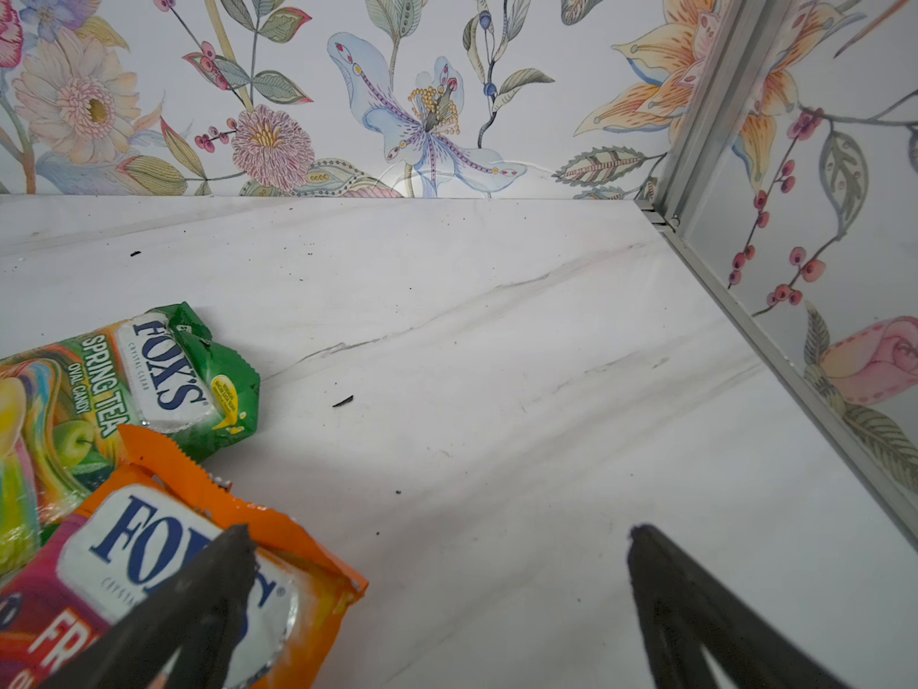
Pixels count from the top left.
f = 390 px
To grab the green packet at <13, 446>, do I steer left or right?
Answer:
left
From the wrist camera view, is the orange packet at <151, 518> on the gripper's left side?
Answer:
Yes
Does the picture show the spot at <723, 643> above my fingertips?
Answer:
No
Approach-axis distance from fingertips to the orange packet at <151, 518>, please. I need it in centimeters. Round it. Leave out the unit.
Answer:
3
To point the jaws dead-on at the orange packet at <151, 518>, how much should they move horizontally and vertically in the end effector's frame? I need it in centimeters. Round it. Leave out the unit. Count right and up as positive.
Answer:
[-10, -3]
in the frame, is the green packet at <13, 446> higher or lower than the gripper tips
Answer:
Higher
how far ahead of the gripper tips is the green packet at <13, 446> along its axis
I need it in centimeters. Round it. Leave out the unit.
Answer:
7
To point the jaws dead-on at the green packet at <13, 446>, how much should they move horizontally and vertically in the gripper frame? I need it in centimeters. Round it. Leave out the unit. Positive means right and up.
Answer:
[-19, -3]
